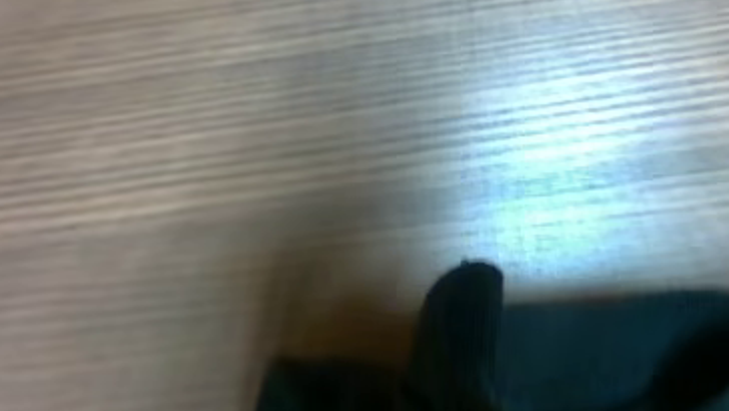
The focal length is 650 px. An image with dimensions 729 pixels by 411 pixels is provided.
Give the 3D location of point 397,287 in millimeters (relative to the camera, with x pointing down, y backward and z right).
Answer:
(23, -185, 10)

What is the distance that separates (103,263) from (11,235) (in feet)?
0.086

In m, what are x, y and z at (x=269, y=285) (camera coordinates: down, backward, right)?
(0.023, -0.189, -0.026)

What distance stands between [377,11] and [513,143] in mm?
54

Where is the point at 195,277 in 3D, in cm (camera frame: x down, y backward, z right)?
(2.0, -19.1, -4.6)

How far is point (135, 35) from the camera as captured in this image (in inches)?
7.62

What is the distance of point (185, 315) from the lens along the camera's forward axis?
0.191 m

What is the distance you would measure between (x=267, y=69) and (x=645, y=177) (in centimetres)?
11.2

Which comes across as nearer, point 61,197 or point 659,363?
point 659,363

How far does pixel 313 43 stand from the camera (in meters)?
0.189

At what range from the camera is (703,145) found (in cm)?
17.7

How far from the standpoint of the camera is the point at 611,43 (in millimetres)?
180

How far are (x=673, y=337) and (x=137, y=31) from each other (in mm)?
174

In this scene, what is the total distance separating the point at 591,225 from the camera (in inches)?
7.07

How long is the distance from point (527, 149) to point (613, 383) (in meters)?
0.071

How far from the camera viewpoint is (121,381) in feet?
0.633

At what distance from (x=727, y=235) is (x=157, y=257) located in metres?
0.164

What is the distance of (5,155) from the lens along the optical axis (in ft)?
0.646

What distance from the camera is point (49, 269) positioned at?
19.5cm
